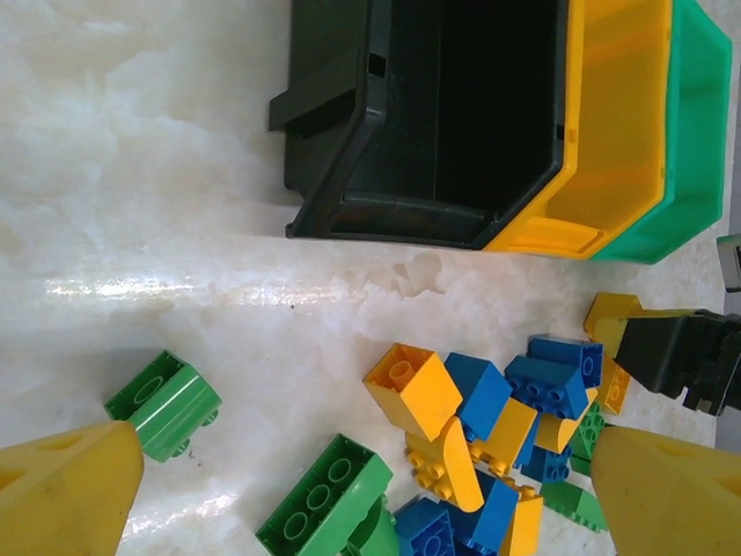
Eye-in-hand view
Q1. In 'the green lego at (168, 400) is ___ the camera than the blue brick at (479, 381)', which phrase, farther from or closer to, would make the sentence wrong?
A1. Farther from.

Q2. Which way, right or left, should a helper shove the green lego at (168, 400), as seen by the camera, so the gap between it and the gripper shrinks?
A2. Right.

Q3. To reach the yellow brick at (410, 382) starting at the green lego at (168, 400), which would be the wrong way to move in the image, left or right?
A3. Left.

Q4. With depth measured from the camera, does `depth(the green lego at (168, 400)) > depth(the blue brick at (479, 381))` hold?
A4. No.

